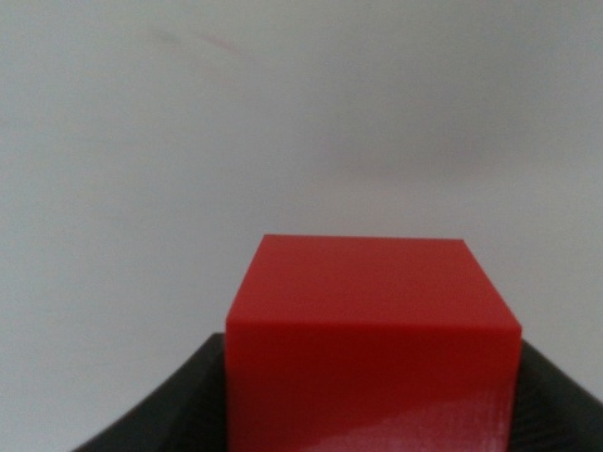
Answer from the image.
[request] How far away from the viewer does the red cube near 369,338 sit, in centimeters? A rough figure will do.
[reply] Approx. 10 centimeters
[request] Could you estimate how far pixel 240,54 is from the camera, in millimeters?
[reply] Approx. 186 millimeters
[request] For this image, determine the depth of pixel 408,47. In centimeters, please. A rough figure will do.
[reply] Approx. 18 centimeters
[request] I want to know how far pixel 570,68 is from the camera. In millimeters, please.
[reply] Approx. 177 millimeters
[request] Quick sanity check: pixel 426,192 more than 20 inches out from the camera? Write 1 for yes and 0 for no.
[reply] 0
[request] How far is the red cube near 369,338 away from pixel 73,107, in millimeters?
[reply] Approx. 144 millimeters
